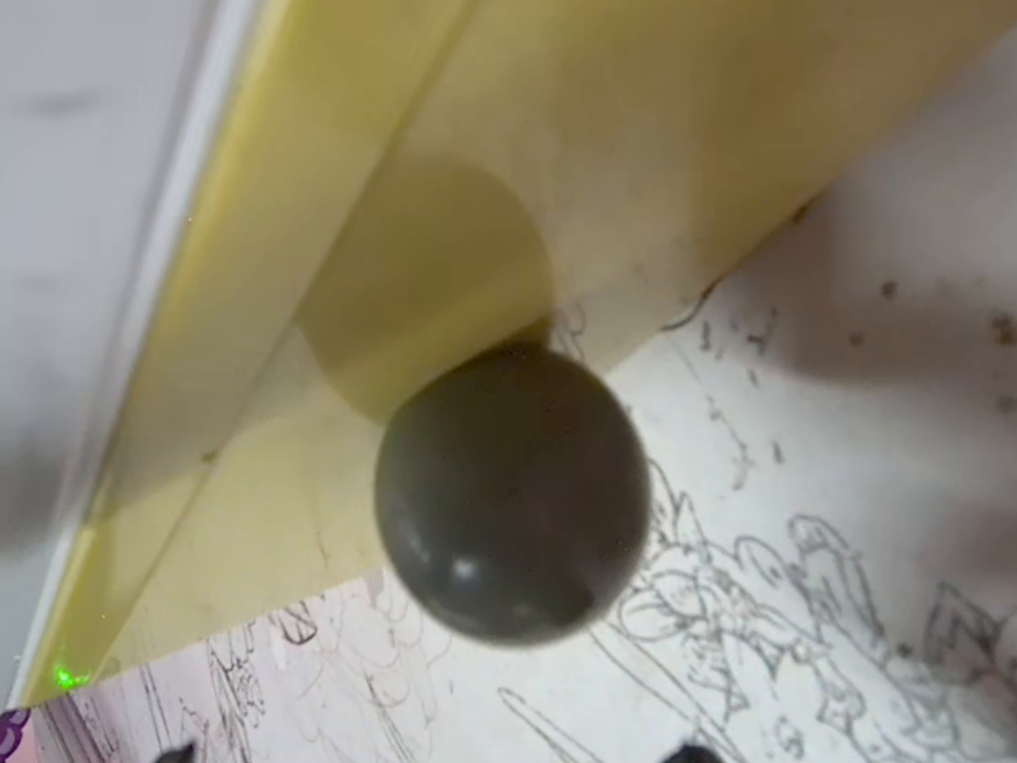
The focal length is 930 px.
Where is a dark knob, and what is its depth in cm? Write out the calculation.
Pixel: (511, 455)
Edges: (392, 560), (638, 437)
Size in the image = √((638 - 392)² + (560 - 437)²) = 275 px
Physical size ≈ 2.8 cm
Distance = focal length · physical size / size in the image = 930 · 2.8 / 275 = 9.5 cm
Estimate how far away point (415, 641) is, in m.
0.194
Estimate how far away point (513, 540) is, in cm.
9.0
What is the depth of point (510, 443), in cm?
9.1
